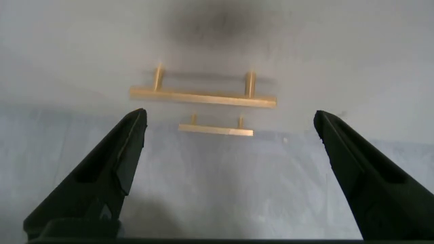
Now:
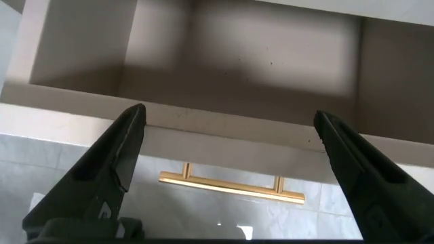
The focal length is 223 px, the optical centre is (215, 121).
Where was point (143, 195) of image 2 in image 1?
[139, 216]
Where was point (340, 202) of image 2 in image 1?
[348, 215]
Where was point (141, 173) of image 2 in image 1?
[138, 193]
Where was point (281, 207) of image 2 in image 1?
[284, 223]
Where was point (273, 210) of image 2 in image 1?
[276, 228]
